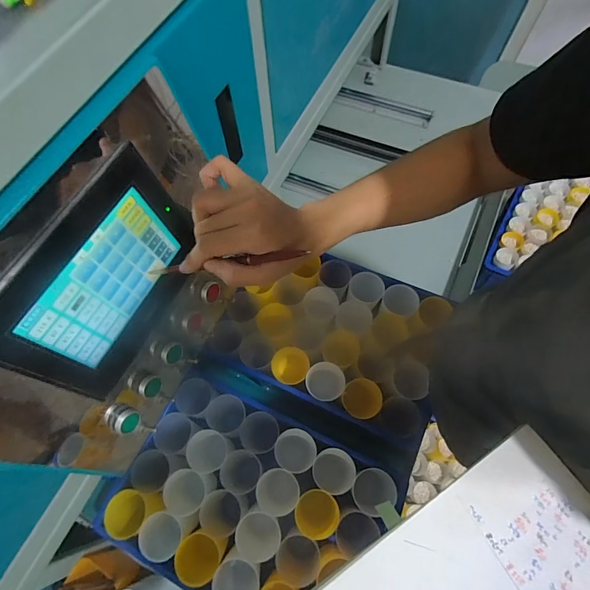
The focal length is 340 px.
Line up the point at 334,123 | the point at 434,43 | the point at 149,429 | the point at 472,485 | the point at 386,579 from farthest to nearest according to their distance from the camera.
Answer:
the point at 434,43 → the point at 334,123 → the point at 149,429 → the point at 472,485 → the point at 386,579

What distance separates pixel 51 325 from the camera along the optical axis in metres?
0.279

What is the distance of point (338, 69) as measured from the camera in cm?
78.3

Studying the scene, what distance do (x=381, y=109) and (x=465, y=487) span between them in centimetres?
104.8

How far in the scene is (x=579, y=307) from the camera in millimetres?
207

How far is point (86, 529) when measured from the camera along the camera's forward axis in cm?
61.2

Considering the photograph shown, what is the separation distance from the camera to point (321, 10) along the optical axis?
23.60 inches

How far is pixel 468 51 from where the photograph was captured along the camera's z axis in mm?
1189

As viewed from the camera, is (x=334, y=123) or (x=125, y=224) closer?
(x=125, y=224)

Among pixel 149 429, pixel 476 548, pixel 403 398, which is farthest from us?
pixel 403 398

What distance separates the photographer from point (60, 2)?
281mm

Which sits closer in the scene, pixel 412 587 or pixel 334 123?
pixel 412 587

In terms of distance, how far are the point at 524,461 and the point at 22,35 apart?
0.484m

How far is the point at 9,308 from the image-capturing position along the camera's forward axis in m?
0.251

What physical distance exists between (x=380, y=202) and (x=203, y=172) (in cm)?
16.7

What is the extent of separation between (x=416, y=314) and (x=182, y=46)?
1.578 ft

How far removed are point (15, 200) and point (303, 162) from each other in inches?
30.11

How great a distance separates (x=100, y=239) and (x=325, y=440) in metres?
0.419

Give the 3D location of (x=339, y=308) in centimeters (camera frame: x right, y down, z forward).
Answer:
(7.9, 2.6, 61.3)

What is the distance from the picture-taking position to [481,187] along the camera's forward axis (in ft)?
1.183

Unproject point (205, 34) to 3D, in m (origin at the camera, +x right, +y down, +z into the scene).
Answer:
(-0.091, -0.263, 0.367)

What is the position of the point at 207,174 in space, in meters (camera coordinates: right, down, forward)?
(-0.075, -0.102, 0.301)
